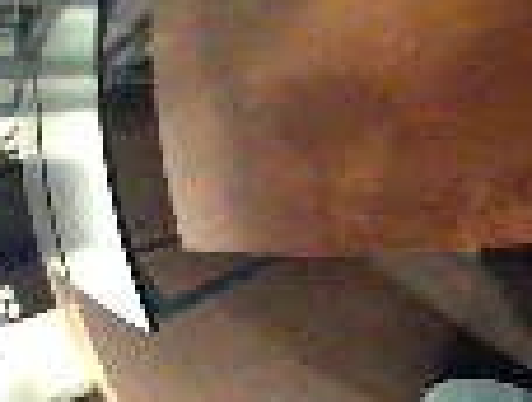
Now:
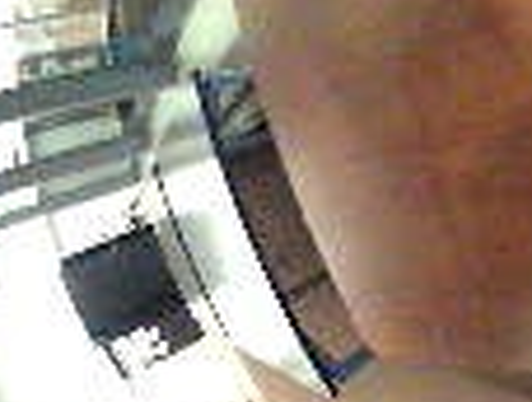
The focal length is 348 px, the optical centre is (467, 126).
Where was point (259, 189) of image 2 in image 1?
[127, 143]
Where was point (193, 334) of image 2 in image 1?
[43, 299]
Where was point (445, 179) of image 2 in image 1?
[279, 32]
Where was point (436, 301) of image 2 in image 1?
[247, 170]
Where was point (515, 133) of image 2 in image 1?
out of view
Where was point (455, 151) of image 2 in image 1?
[293, 5]
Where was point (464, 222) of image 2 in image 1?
[285, 74]
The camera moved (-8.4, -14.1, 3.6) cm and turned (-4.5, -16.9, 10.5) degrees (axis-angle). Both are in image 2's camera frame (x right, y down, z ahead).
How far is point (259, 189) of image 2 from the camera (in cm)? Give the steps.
Match in image 1: (127, 143)
Lens distortion: too large to triangulate
Depth by eye ≈ 208.7 cm
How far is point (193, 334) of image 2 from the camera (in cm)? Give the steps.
Match in image 1: (43, 299)
Lens distortion: too large to triangulate
Depth by eye ≈ 359.8 cm
